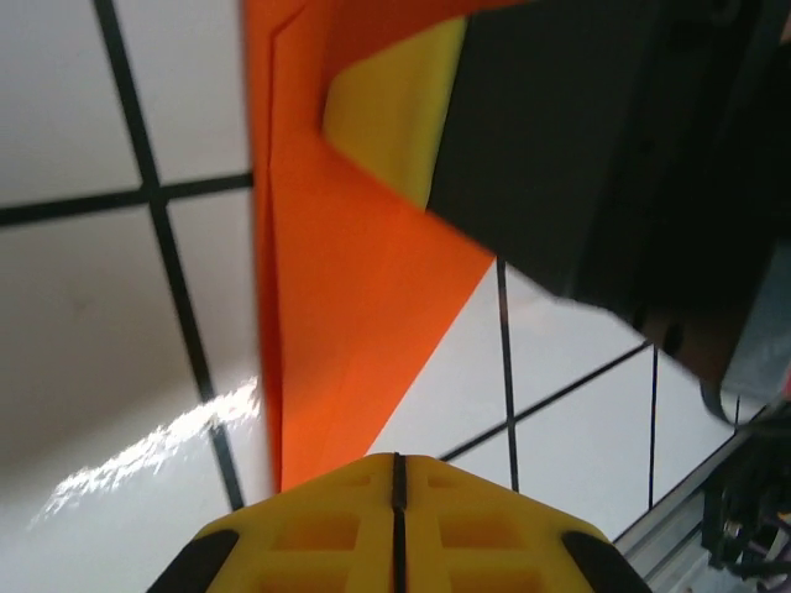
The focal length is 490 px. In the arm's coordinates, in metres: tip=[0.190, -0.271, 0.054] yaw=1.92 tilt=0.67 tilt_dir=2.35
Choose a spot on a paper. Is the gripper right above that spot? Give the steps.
Paper: pixel (347, 310)
Going straight down, the gripper lands at: (299, 400)
Gap right in the image ≈ 0.015 m
Gap up in the image ≈ 0.023 m
Image right, in the arm's axes = (cos(yaw), sin(yaw)) = (cos(1.92), sin(1.92)) = (-0.342, 0.940)
Image up, in the arm's axes = (-sin(yaw), cos(yaw)) = (-0.940, -0.342)
Move = gap right × image right + gap up × image up = 0.015 × (-0.342, 0.940) + 0.023 × (-0.940, -0.342) = (-0.027, 0.006) m
New position = tip + move = (0.190, -0.271) + (-0.027, 0.006) = (0.163, -0.265) m
Distance to move = √((-0.027)² + 0.006²) = 0.028 m
Lined up (within 0.02 m)? 0.028 ≥ 0.02, so no
